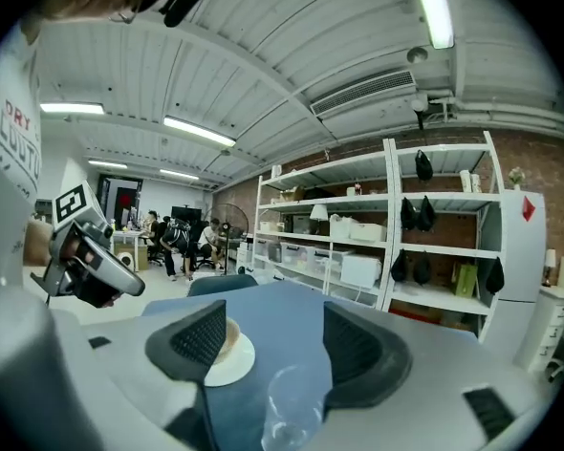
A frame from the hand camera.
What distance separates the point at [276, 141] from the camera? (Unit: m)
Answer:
2.71 m
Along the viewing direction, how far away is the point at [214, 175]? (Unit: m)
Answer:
4.39 m
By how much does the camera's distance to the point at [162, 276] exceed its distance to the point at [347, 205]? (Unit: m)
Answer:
0.42 m
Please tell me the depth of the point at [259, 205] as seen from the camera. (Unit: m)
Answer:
2.38 m
